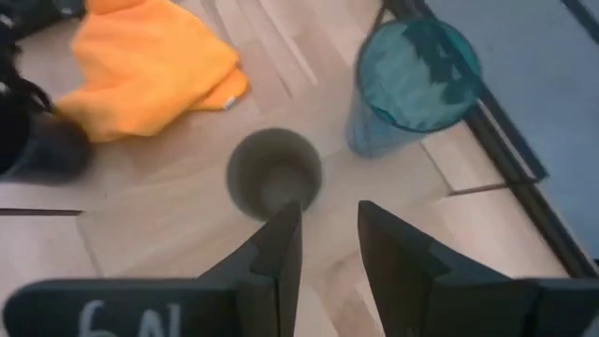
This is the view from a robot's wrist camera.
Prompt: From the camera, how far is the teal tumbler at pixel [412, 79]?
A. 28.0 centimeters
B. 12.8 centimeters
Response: A.

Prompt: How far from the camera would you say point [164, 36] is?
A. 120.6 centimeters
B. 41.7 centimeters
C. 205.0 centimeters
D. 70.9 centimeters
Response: B.

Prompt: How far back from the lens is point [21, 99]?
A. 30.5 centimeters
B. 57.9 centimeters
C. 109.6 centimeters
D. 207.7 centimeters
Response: A.

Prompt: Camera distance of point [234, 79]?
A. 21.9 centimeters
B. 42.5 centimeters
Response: B.

